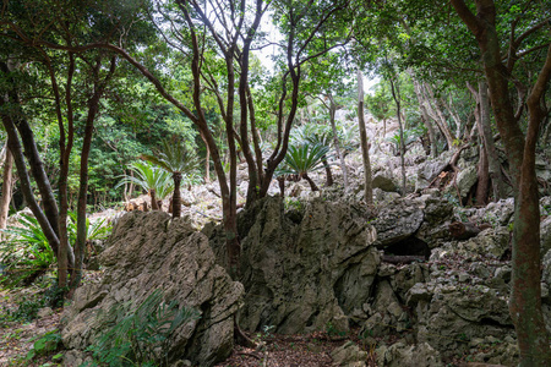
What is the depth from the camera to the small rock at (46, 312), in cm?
505.9
